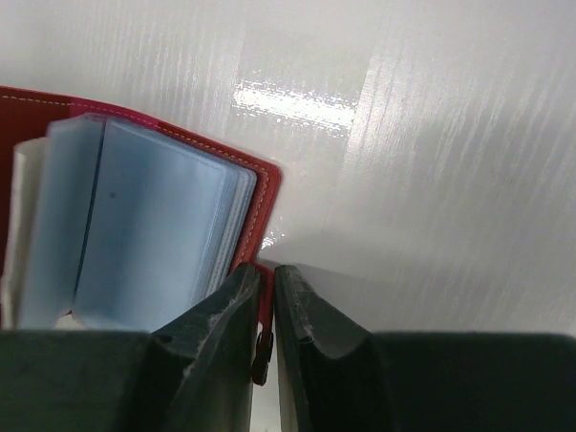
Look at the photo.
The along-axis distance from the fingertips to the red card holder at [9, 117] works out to 1.0 in.
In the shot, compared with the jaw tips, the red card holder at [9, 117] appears higher.
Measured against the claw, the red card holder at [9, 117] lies left.
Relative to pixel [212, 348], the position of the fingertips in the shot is higher.
